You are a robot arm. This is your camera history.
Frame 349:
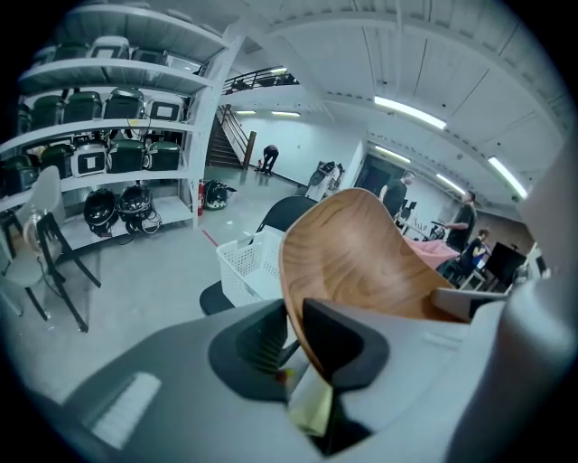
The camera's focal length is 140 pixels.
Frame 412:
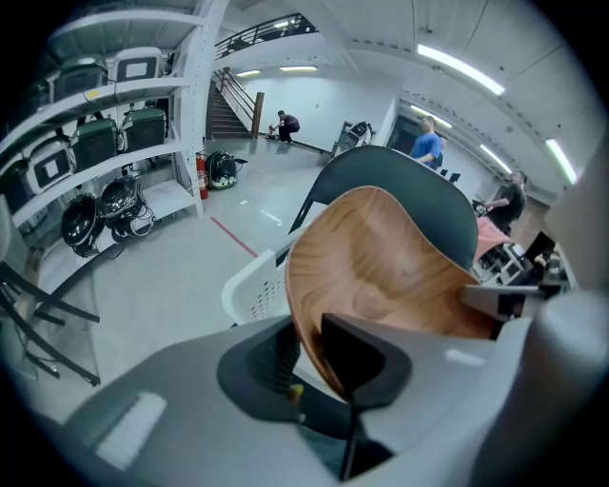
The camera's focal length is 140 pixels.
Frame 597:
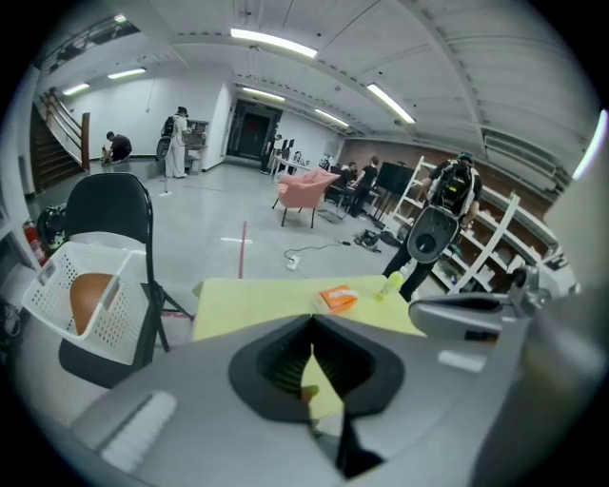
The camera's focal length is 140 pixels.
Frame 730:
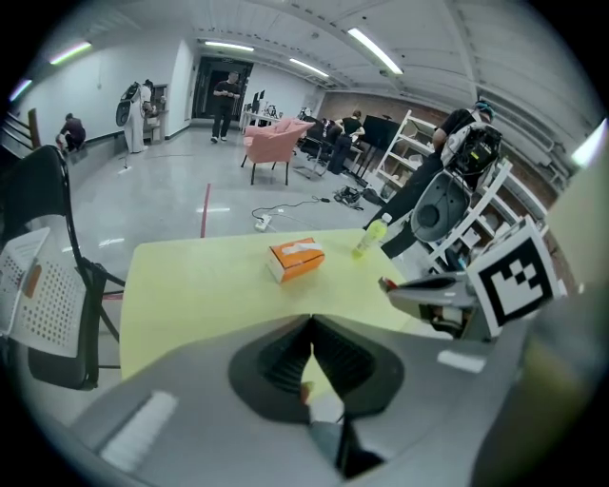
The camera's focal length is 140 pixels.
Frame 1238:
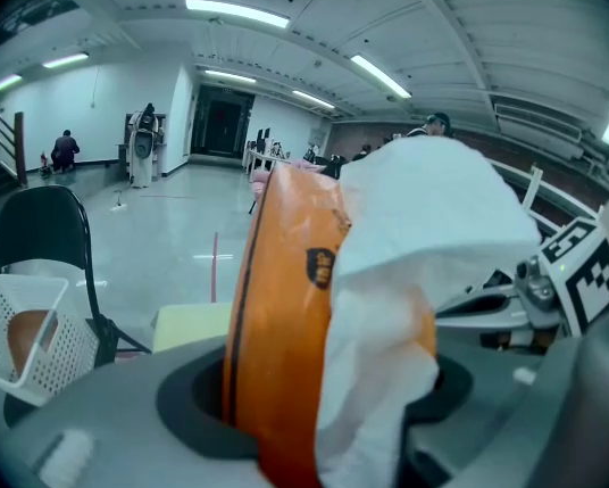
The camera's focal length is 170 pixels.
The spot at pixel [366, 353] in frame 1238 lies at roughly 0.05 meters from the camera.
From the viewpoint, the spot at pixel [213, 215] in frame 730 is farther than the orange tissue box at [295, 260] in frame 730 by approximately 0.67 meters.
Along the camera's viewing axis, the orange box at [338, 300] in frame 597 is 0.50 meters out.
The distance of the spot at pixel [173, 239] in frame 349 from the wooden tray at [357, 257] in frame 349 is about 1.54 meters.
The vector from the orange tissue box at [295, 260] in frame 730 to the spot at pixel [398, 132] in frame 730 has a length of 3.38 meters.
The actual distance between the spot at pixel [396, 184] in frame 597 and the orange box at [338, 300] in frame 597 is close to 3.83 meters.
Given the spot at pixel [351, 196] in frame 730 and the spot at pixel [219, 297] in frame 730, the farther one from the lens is the spot at pixel [351, 196] in frame 730.
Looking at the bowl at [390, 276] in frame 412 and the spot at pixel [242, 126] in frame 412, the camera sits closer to the bowl at [390, 276] in frame 412.
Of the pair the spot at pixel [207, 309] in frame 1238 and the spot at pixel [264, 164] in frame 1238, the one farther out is the spot at pixel [264, 164] in frame 1238.
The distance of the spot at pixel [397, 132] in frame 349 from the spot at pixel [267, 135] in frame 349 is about 4.41 meters.
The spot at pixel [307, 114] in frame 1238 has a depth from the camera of 4.80 meters.
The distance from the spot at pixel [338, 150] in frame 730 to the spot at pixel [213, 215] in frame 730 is 3.05 meters.
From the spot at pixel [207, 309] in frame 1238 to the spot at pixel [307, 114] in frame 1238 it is 6.18 meters.
